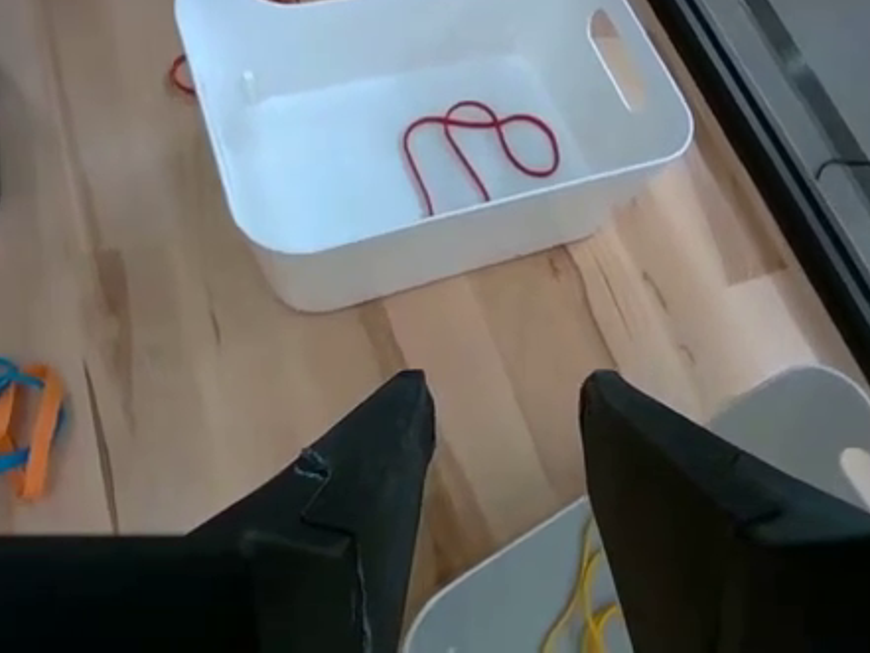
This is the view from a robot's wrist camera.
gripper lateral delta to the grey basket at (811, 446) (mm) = right by 136
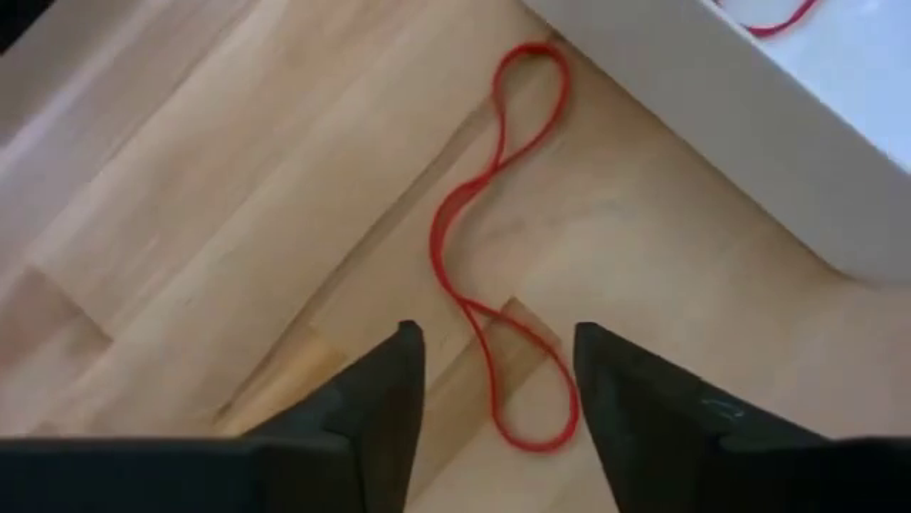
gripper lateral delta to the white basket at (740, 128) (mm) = right by 66
